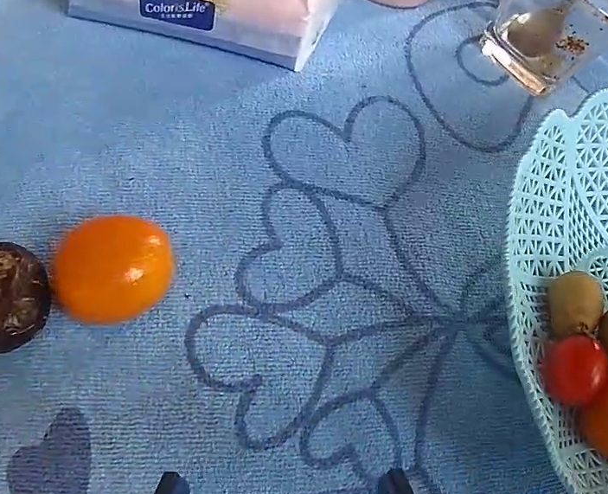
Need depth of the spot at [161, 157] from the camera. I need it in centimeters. That's 21.1 cm.
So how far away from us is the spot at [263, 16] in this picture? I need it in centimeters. Approximately 22.4 cm.
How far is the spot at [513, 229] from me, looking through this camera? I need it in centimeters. I'd estimate 18.0 cm.
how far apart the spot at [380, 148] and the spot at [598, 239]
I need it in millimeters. Roughly 115 mm.
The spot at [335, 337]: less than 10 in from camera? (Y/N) Y
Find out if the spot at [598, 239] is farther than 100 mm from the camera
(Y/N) Y
